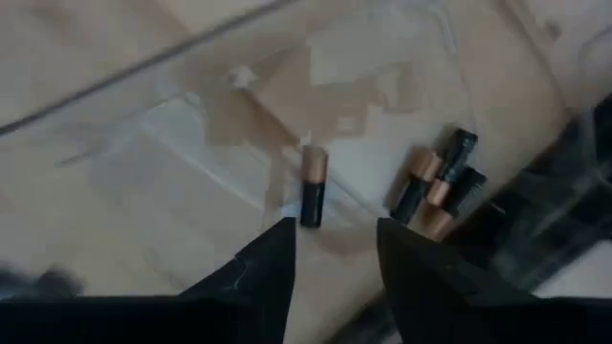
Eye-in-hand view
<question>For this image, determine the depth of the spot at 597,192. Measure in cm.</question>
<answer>The camera is 19.3 centimeters from the spot at 597,192.</answer>
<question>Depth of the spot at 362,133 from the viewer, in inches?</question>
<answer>The spot at 362,133 sits about 7.4 inches away.</answer>
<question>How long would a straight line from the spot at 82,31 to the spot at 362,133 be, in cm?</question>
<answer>Approximately 15.9 centimeters.</answer>
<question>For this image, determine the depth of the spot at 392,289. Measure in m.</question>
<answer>Around 0.093 meters.</answer>
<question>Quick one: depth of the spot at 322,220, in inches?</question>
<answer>Maybe 8.1 inches.</answer>
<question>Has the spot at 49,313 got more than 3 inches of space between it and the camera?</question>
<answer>No</answer>
